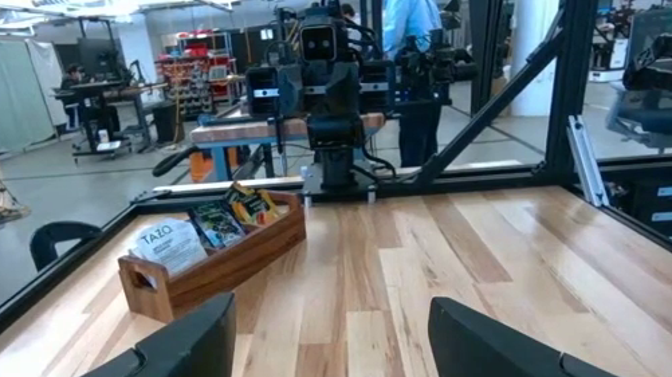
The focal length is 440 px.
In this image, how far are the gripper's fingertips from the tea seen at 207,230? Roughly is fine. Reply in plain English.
Distance from the fingertips to the tea seen at 207,230: 427 mm.
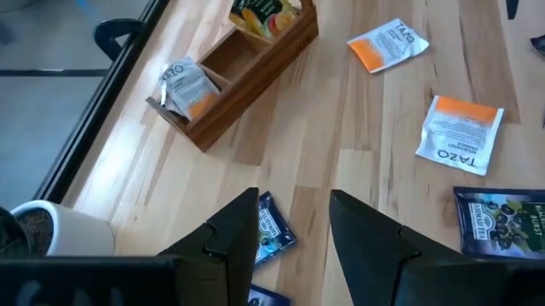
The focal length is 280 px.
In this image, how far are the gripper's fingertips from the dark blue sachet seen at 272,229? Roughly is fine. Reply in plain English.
Distance from the fingertips to the dark blue sachet seen at 272,229: 185 mm.
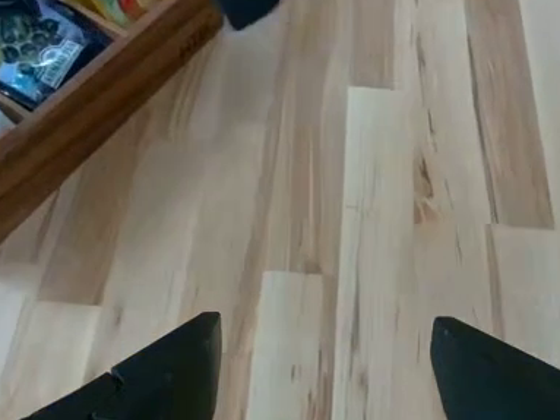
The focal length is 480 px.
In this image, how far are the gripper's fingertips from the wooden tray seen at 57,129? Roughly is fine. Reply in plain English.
Distance from the fingertips to the wooden tray: 240 mm.
